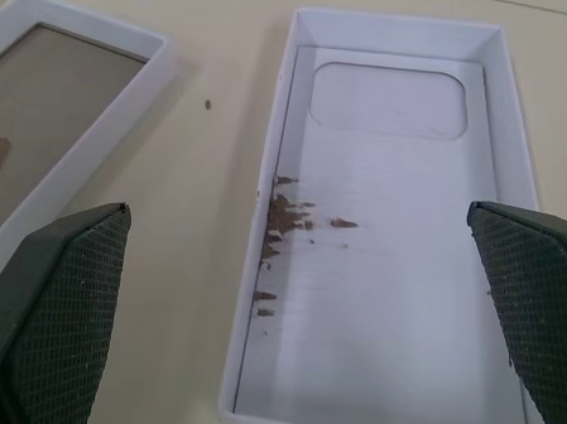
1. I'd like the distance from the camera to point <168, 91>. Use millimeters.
Somewhere near 224 mm.
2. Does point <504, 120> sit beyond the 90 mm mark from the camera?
yes
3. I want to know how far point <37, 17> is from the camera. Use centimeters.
Estimated at 24.4 cm.
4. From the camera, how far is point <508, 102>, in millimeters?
The depth is 209 mm.
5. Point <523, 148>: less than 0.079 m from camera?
no
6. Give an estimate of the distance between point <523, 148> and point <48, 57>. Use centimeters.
Approximately 21.6 cm.
